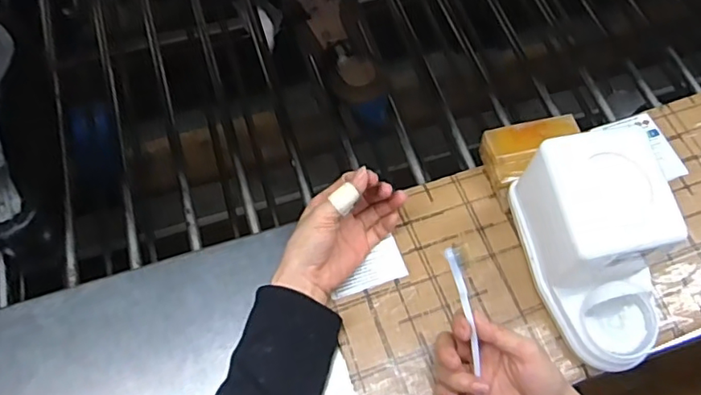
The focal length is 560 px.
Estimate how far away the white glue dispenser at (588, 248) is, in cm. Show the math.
Opposite edges: (560, 135), (638, 364)
True span ≈ 20.8 cm
Apparent span = √((638 - 560)² + (364 - 135)²) = 242 px
Distance = focal length × true span / apparent span = 560 × 20.8 / 242 = 48.1 cm
